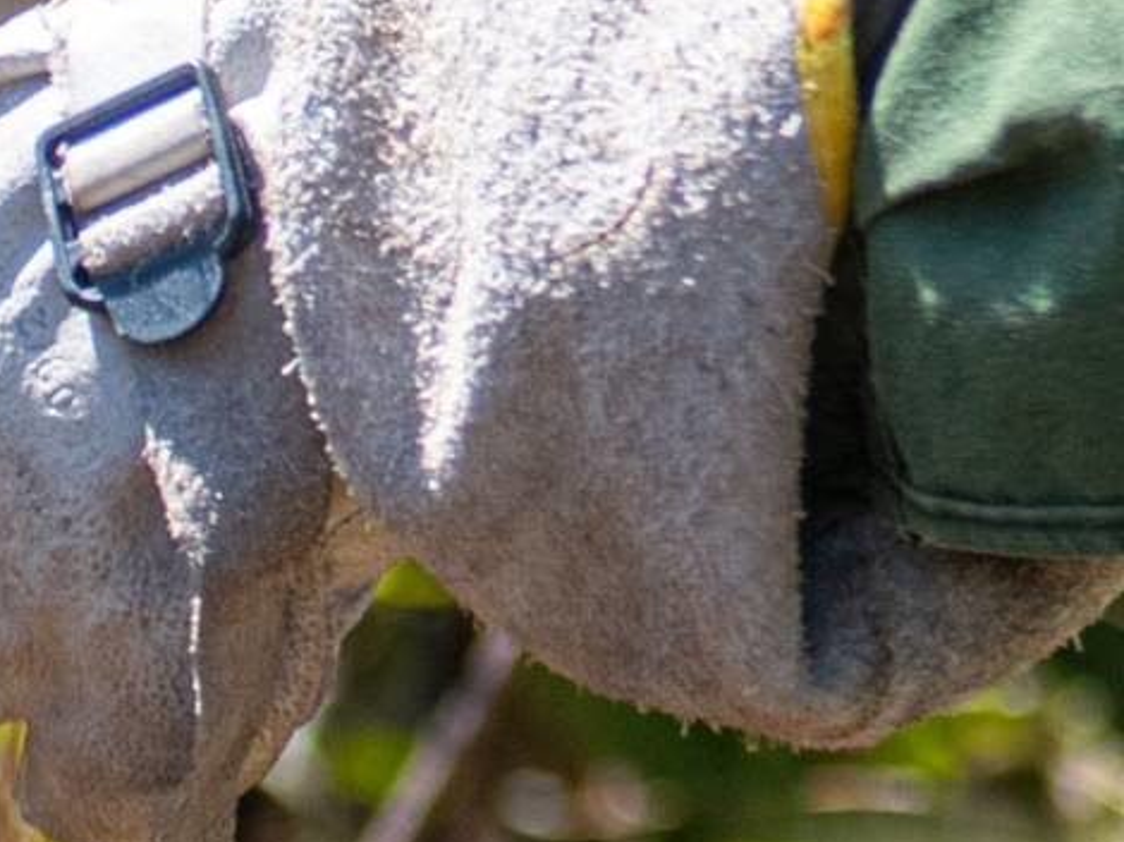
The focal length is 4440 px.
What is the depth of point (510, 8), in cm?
57.8
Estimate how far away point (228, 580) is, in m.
0.595
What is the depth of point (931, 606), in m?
0.562
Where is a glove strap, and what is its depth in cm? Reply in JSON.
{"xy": [139, 156], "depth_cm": 60.6}
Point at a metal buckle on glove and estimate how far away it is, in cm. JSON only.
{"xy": [130, 173], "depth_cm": 60.6}
